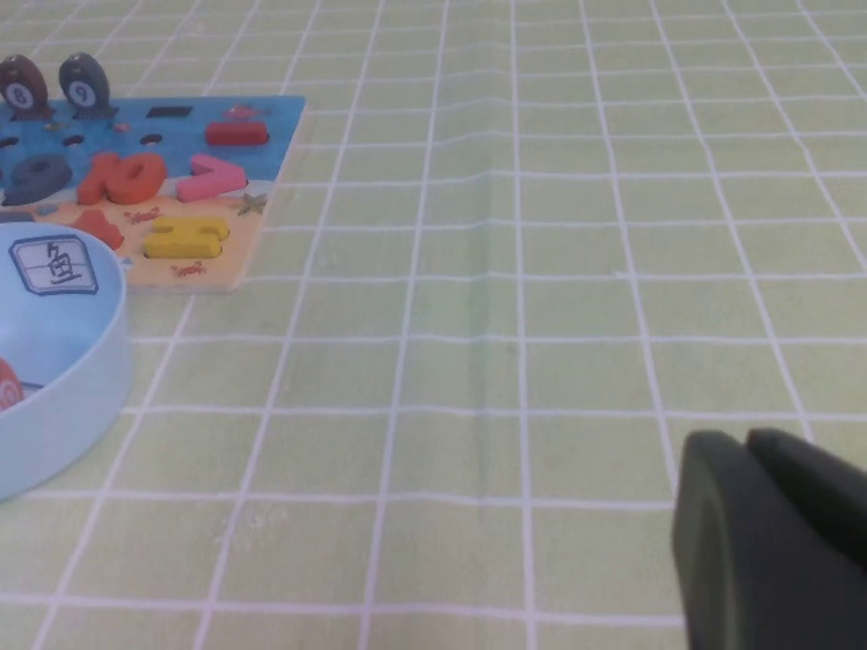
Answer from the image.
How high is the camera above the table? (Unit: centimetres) 22 centimetres
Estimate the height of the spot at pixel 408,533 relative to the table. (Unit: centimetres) 0 centimetres
